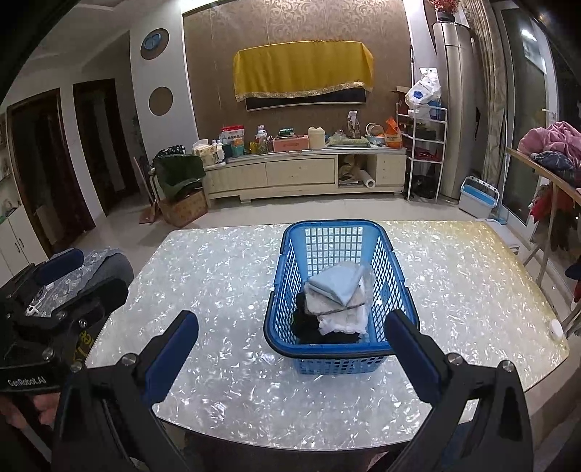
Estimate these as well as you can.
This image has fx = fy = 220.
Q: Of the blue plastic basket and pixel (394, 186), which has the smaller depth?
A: the blue plastic basket
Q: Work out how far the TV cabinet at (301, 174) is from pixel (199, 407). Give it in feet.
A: 5 ft
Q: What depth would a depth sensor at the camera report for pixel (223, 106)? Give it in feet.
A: 5 ft
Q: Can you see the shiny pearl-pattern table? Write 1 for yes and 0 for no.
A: 1
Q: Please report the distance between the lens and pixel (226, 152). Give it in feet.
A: 5 ft
